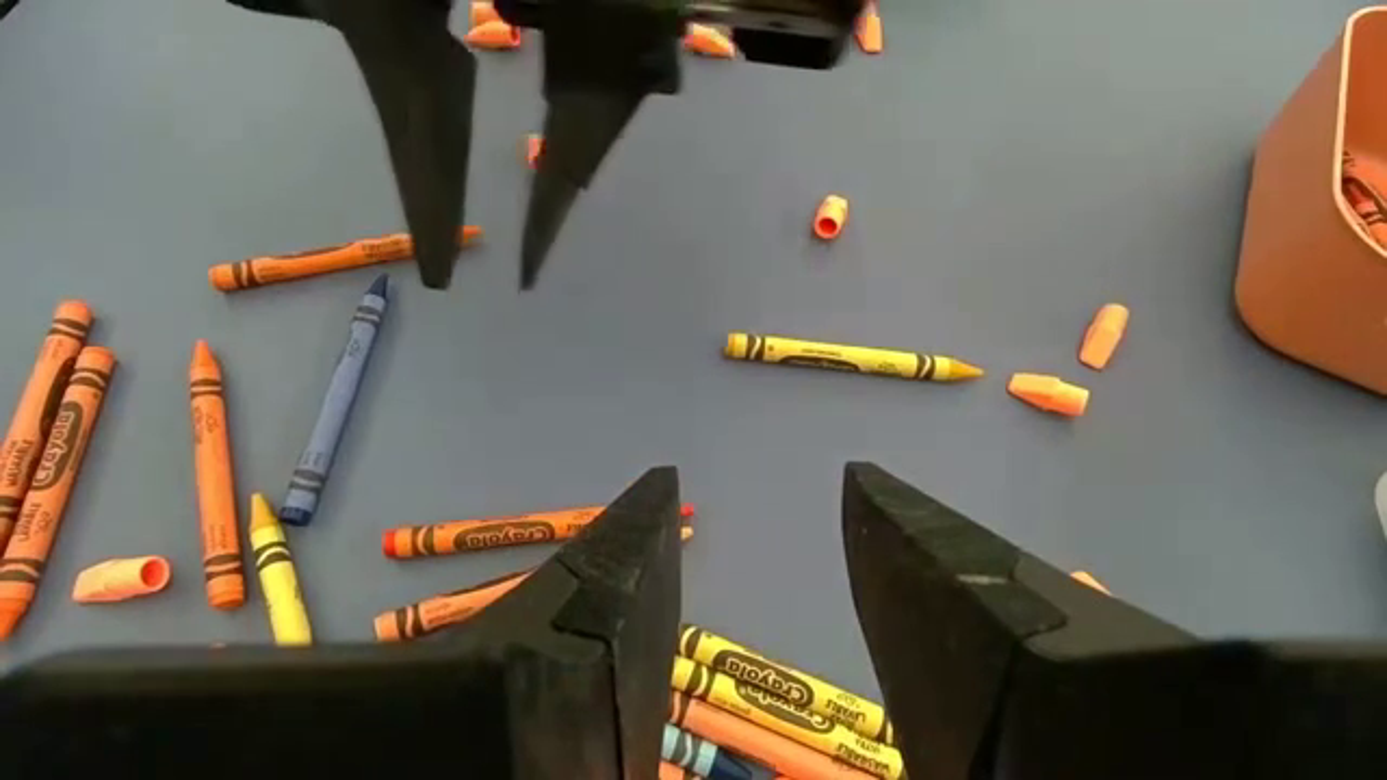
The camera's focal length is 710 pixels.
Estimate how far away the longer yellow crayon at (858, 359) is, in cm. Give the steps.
True size: about 9.2 cm
Opposite edges: (727, 344), (983, 374)
Apparent size = sqrt((983 - 727)^2 + (374 - 344)^2) = 258 px
Depth = focal length * true size / apparent size = 710 * 9.2 / 258 = 25.3 cm
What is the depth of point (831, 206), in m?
0.276
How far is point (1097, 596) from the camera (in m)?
0.065
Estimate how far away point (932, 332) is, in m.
0.262
